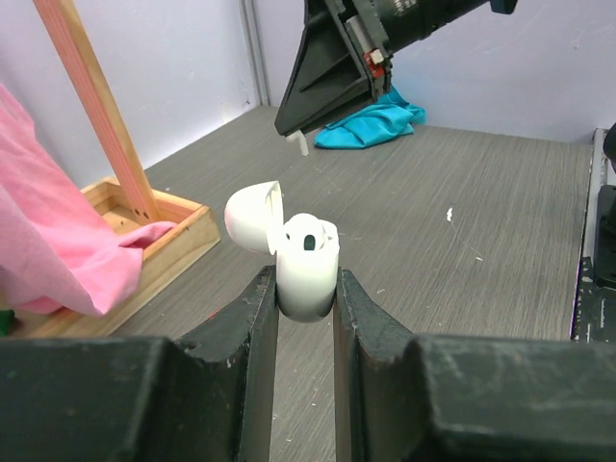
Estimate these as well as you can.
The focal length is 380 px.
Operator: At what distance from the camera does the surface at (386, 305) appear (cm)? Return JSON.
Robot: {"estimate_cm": 39.2}
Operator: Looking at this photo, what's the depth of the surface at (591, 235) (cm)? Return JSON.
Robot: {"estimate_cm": 44.1}
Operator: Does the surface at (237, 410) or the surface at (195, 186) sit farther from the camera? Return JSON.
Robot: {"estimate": "surface at (195, 186)"}
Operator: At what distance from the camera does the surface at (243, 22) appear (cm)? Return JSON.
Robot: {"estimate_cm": 86.7}
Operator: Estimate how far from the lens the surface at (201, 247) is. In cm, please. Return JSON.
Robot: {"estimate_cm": 48.3}
